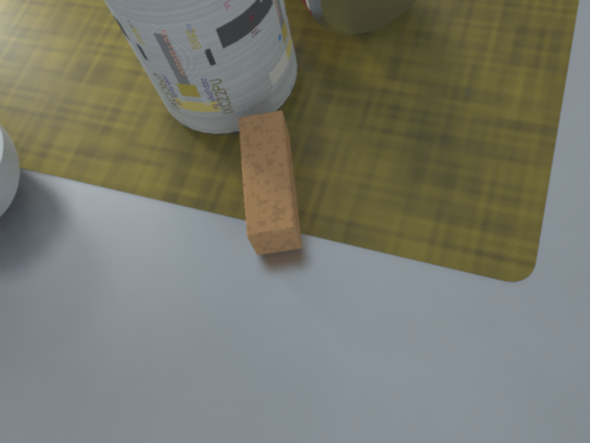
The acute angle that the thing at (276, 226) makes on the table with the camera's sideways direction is 84 degrees.
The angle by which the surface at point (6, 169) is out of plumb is 4 degrees.
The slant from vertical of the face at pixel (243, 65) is 0 degrees.
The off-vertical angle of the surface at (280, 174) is 90 degrees.
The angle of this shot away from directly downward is 26 degrees.
